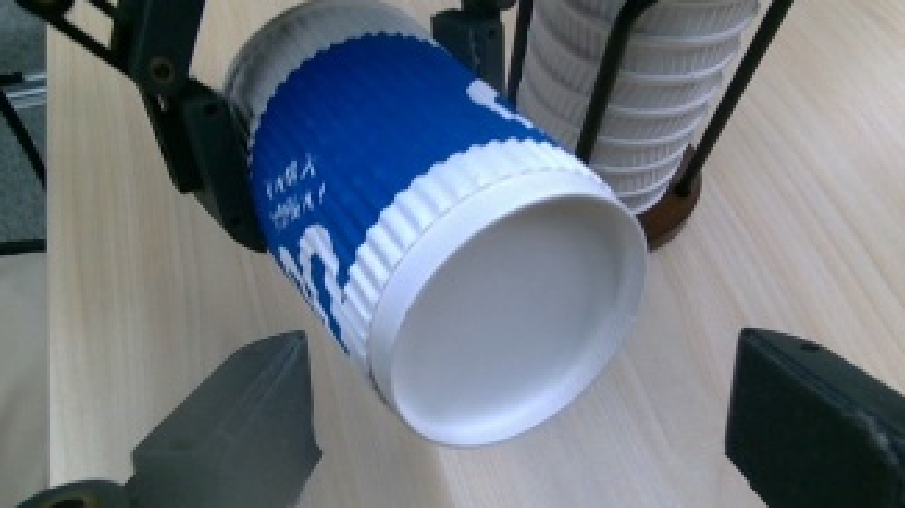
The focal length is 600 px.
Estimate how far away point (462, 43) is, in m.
0.165
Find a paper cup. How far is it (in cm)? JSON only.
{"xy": [459, 245], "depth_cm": 9.3}
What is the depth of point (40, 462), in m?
0.322
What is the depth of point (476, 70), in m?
0.168
